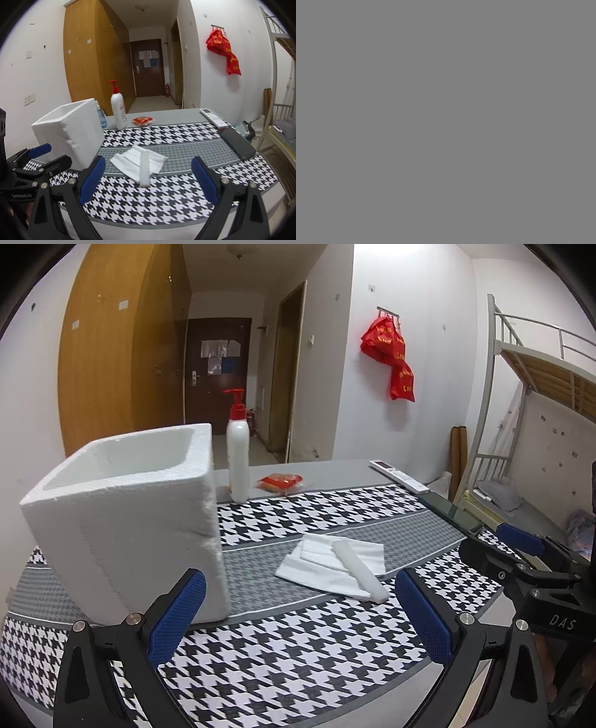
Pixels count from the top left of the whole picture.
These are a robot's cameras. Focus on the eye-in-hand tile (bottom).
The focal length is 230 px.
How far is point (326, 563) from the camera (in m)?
0.290
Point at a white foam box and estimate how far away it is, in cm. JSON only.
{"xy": [122, 519], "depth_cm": 11.7}
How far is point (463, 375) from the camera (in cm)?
155.1
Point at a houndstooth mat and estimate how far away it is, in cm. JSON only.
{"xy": [298, 646], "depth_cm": 19.1}
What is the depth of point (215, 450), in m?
2.941
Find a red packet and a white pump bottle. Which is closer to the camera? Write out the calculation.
Red packet: pixel (281, 482), depth ≈ 44.8 cm
White pump bottle: pixel (239, 464), depth ≈ 36.8 cm
Comparison: 36.8 < 44.8
Closer to the camera: white pump bottle
